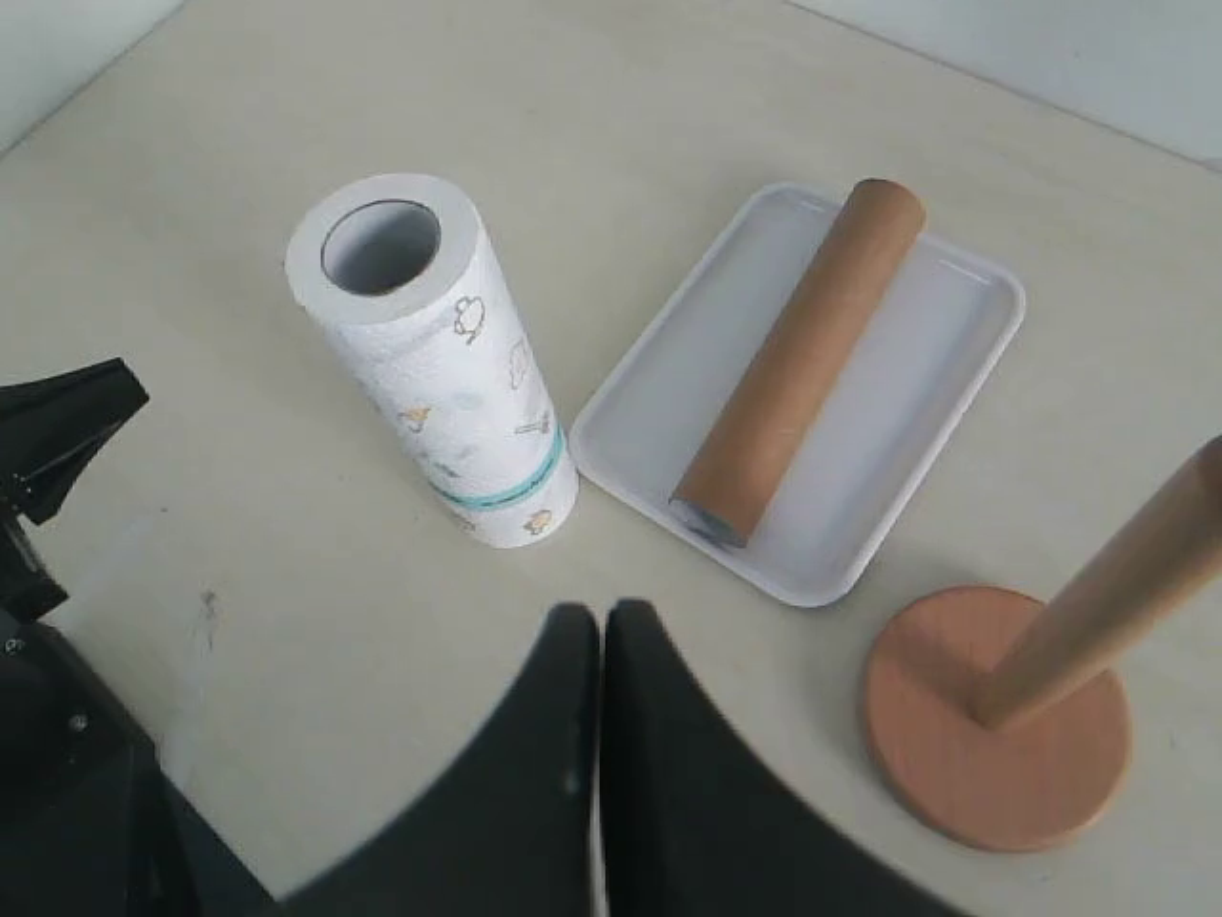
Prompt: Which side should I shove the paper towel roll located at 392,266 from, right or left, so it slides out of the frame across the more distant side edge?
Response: Left.

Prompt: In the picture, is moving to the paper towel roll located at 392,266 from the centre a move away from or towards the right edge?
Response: Away from.

